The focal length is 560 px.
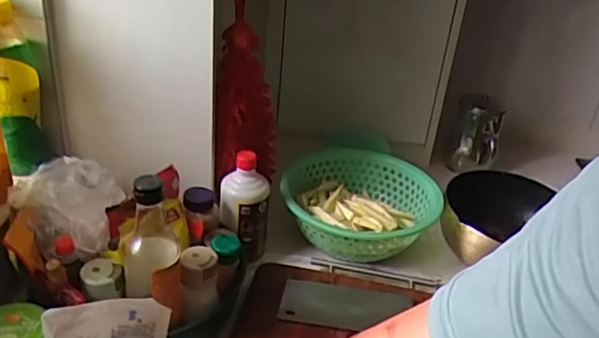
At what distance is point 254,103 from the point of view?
86.0cm

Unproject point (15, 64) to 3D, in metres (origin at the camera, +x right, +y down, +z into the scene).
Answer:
(-0.367, -0.135, 0.722)

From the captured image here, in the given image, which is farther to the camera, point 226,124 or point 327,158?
point 327,158

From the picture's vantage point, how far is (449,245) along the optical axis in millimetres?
986

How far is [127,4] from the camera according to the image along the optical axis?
0.770 metres

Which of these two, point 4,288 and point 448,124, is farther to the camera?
point 448,124

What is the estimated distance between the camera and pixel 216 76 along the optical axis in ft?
2.620

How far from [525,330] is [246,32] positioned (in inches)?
25.22

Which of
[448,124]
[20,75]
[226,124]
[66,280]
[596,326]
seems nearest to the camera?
[596,326]

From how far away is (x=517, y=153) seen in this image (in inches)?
48.93

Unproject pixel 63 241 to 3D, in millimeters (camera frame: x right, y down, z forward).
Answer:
(-287, 89, 678)

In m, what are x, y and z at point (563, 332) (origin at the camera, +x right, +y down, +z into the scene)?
(0.119, 0.074, 0.250)

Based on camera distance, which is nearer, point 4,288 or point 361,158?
point 4,288

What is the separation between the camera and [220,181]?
88.1 cm

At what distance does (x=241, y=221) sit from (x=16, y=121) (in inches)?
13.42

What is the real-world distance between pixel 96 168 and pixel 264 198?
0.804 ft

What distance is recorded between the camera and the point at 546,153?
1.298m

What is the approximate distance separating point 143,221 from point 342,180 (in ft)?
1.746

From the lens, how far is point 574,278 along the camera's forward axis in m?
0.243

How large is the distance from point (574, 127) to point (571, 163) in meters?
0.089

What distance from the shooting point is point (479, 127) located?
1170mm

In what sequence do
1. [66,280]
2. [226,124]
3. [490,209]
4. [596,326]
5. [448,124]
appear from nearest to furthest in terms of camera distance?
[596,326], [66,280], [226,124], [490,209], [448,124]

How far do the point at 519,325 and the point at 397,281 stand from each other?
61.4 cm
